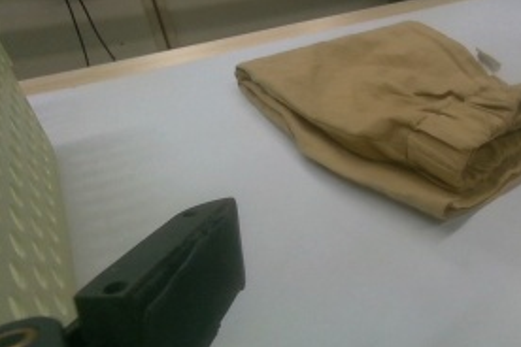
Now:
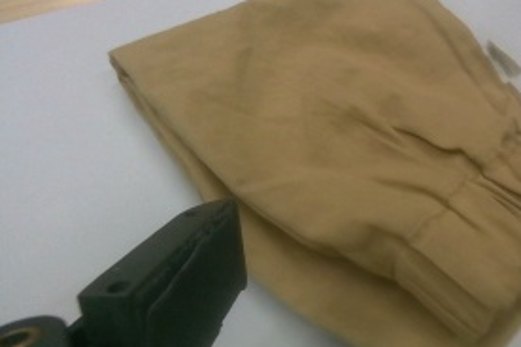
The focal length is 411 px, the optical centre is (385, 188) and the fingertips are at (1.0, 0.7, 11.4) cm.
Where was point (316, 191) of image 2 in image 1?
[359, 115]
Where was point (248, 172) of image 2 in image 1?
[317, 110]
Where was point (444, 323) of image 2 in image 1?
[437, 174]
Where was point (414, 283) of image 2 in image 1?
[418, 151]
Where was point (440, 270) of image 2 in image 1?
[432, 137]
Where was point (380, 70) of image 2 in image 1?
[404, 70]
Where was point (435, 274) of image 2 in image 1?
[429, 141]
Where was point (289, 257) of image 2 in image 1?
[344, 159]
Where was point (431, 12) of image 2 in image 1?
[439, 40]
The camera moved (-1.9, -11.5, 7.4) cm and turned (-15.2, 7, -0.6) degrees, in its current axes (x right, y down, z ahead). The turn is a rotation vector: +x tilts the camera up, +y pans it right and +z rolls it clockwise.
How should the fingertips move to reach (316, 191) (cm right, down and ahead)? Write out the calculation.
In image 1: (359, 115)
Lens distortion: small
Without the rotation = (359, 115) rotated by (15.2, -7, 0.6) degrees = (304, -9)
Disparity in y = -9 - 191 = -200 px
Pixels from centre = -9 - 188 = -197 px
Depth = (focal length × move down - pixels from centre × move ahead) / disparity = (411 × (-11.5) - (-197) × 7.4) / (-200) = (-4726.5 - (-1457.8)) / (-200) = -3268.7 / (-200) = 16.3 cm
Right of the camera = (x - centre x) × depth / focal length = (316 - 385) × 16.3 / 411 = -2.7 cm
Down from the camera = (y - centre y) × depth / focal length = (191 - 188) × 16.3 / 411 = 0.1 cm
Offset = (right, down, depth) - fingertips = (-2.7, 0.1, 16.3) - (1.0, 0.7, 11.4) = (-3.7, -0.6, 4.9) cm
Would the fingertips close on that exact spot? no
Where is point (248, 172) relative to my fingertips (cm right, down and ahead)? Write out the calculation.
In image 1: (317, 110)
Lens distortion: small
Without the rotation = (317, 110) rotated by (15.2, -7, 0.6) degrees = (256, -18)
Disparity in y = -18 - 172 = -190 px
Pixels from centre = -18 - 188 = -206 px
Depth = (focal length × move down - pixels from centre × move ahead) / disparity = (411 × (-11.5) - (-206) × 7.4) / (-190) = (-4726.5 - (-1524.4)) / (-190) = -3202.1 / (-190) = 16.9 cm
Right of the camera = (x - centre x) × depth / focal length = (248 - 385) × 16.9 / 411 = -5.6 cm
Down from the camera = (y - centre y) × depth / focal length = (172 - 188) × 16.9 / 411 = -0.7 cm
Offset = (right, down, depth) - fingertips = (-5.6, -0.7, 16.9) - (1.0, 0.7, 11.4) = (-6.6, -1.4, 5.5) cm
Would the fingertips close on that exact spot? no
